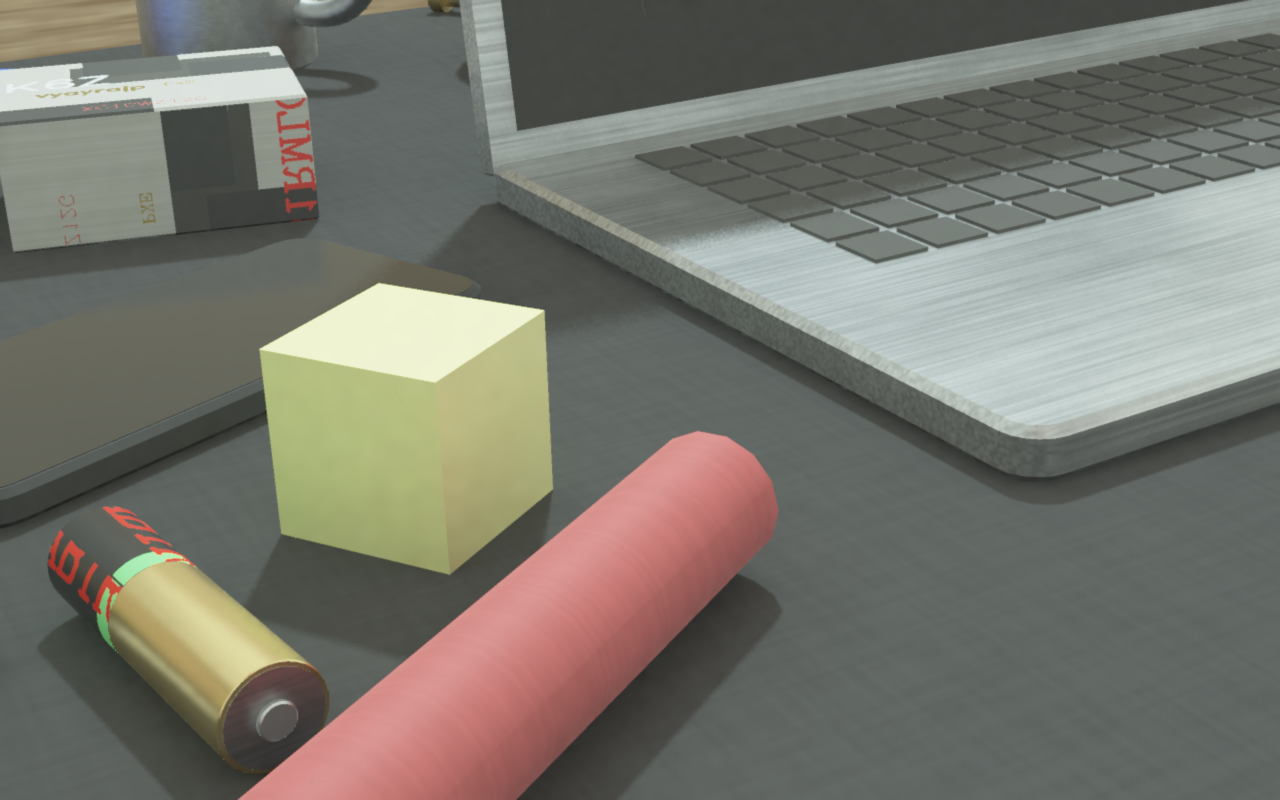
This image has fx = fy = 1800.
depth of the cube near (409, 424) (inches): 12
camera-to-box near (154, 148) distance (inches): 19
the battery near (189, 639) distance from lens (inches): 11
